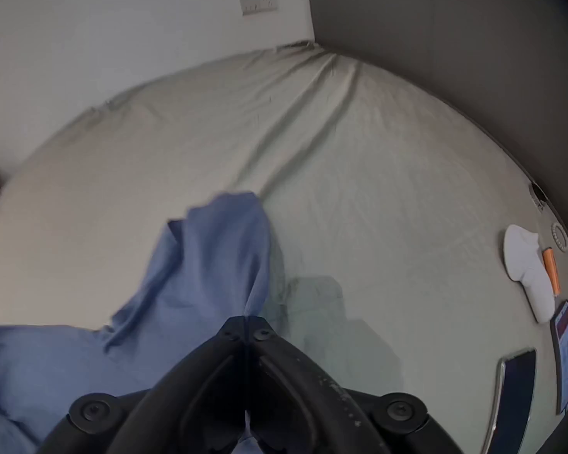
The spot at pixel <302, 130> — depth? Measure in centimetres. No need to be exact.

It's roughly 34 cm from the lens.

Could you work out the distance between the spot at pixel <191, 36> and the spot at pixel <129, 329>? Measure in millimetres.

1147 mm

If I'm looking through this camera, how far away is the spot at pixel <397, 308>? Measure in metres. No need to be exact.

The spot at pixel <397, 308> sits about 0.18 m away.

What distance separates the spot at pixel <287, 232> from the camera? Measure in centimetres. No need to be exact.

24 cm or so.

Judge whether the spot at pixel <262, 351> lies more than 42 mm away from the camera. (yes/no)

Yes.

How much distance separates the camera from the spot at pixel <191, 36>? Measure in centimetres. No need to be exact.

Somewhere near 69 cm.

